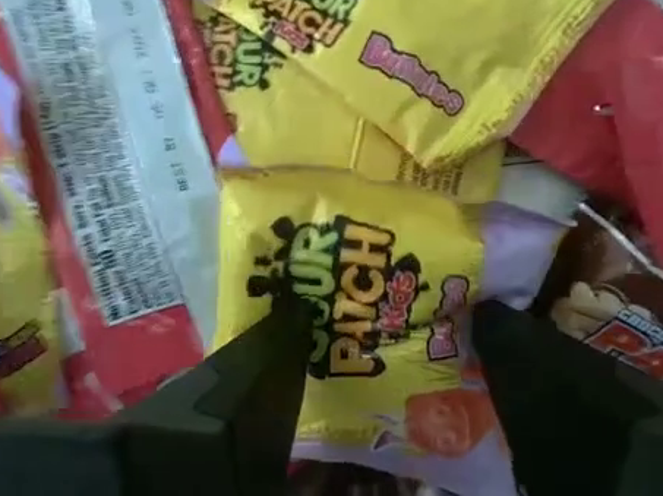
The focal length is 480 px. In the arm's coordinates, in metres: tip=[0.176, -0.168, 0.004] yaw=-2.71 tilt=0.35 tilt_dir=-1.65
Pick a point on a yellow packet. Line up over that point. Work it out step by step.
Yellow packet: at (366, 306)
Going straight down, the gripper lands at: (391, 320)
Gap right in the image ≈ -0.008 m
Gap up in the image ≈ 0.005 m
Image right, in the arm's axes = (cos(yaw), sin(yaw)) = (cos(-2.71), sin(-2.71)) = (-0.908, -0.418)
Image up, in the arm's axes = (-sin(yaw), cos(yaw)) = (0.418, -0.908)
Move = gap right × image right + gap up × image up = -0.008 × (-0.908, -0.418) + 0.005 × (0.418, -0.908) = (0.009, -0.001) m
Target = tip + move = (0.176, -0.168) + (0.009, -0.001) = (0.185, -0.169) m
Length of the move = √(0.009² + (-0.001)²) = 0.009 m
Lined up before moving (within 0.02 m)? 0.009 < 0.02, so yes
